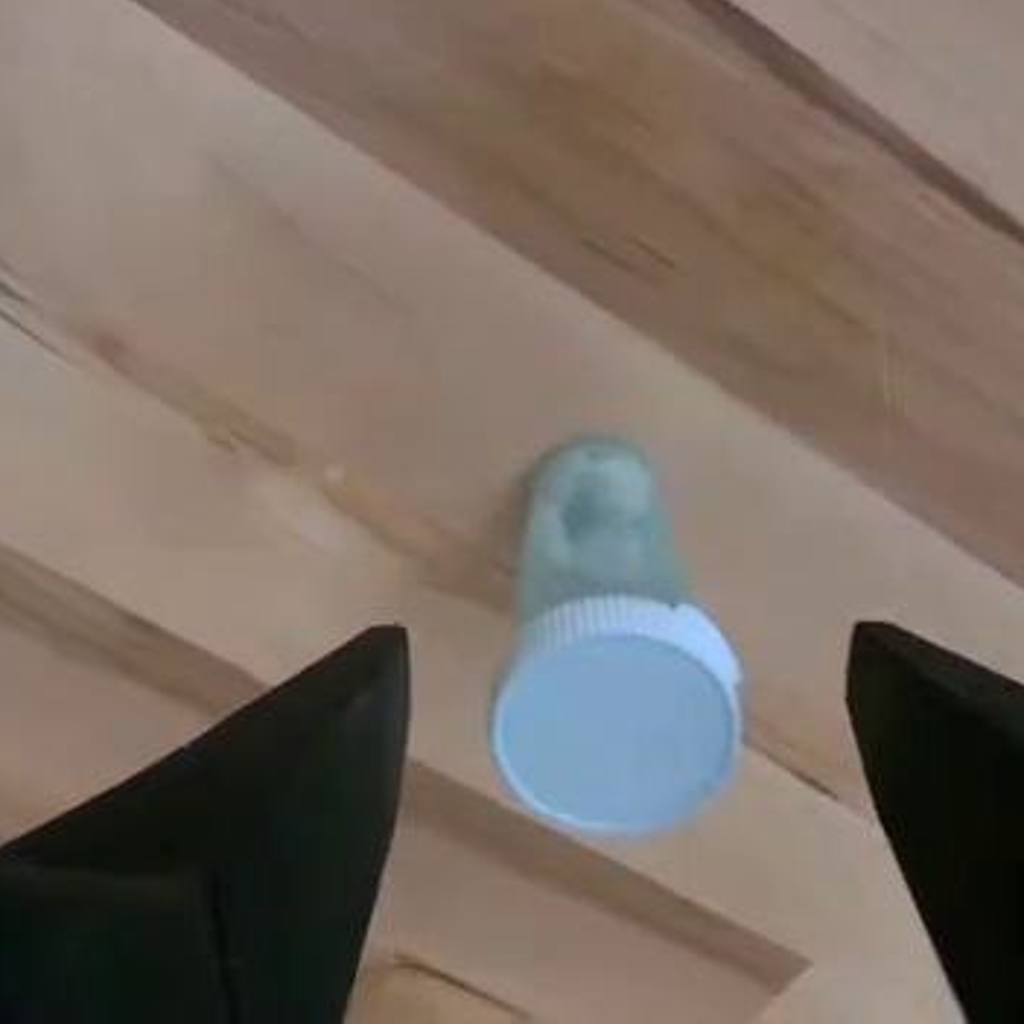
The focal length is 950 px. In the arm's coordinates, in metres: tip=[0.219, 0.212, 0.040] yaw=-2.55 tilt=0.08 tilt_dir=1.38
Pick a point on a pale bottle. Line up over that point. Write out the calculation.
Pale bottle: pixel (602, 652)
Spot straight below the gripper: (641, 656)
Error right in the image ≈ -0.005 m
Error up in the image ≈ 0.007 m
Image right, in the arm's axes = (cos(yaw), sin(yaw)) = (cos(-2.55), sin(-2.55)) = (-0.830, -0.558)
Image up, in the arm's axes = (-sin(yaw), cos(yaw)) = (0.558, -0.830)
Move = error right × image right + error up × image up = -0.005 × (-0.830, -0.558) + 0.007 × (0.558, -0.830) = (0.008, -0.003) m
Target = tip + move = (0.219, 0.212) + (0.008, -0.003) = (0.227, 0.209) m
Distance to move = √(0.008² + (-0.003)²) = 0.009 m
Already lined up (within 0.02 m)? 0.009 < 0.02, so yes
